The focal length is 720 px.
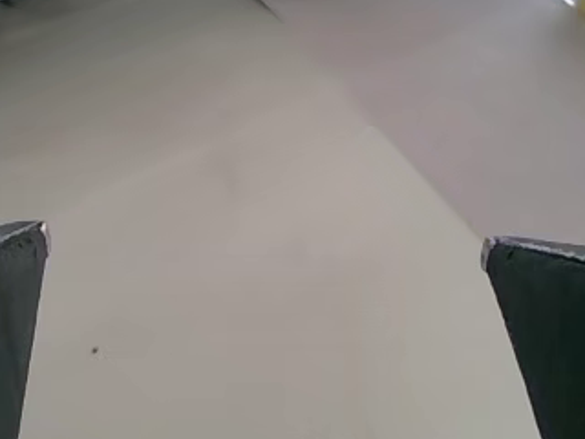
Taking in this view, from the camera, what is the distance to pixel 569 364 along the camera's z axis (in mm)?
87

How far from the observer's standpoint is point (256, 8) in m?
0.430

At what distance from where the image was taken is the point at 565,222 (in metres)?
0.328

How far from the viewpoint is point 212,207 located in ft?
1.033

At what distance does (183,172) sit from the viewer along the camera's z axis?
0.330 meters

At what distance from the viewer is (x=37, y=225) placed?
10.0 centimetres

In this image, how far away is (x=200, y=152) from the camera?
341 millimetres
